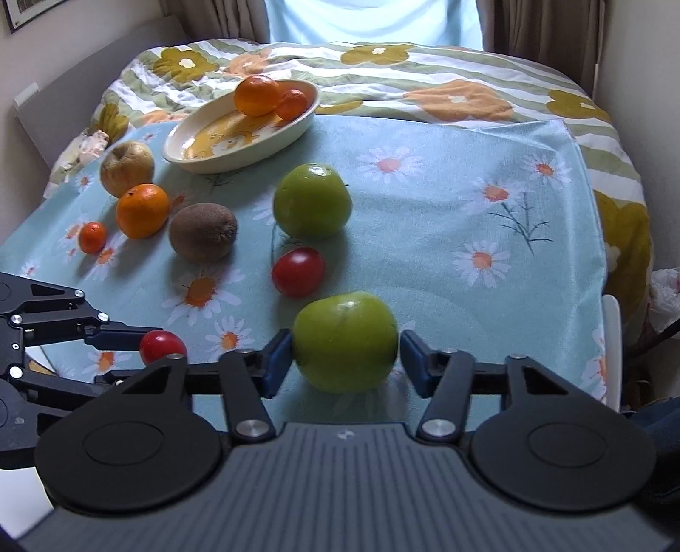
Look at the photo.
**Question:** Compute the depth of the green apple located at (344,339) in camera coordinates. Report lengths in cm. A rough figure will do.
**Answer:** About 12 cm.

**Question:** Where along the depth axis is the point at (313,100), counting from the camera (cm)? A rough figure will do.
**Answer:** That's 32 cm.

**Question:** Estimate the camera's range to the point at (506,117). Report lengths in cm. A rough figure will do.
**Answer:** The camera is 63 cm from the point at (506,117).

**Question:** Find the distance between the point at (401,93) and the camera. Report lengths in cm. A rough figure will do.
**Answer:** Roughly 77 cm from the viewpoint.

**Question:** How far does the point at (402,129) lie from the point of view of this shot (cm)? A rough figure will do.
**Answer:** The depth is 31 cm.

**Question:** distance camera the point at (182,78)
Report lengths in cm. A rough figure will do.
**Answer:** The camera is 105 cm from the point at (182,78).

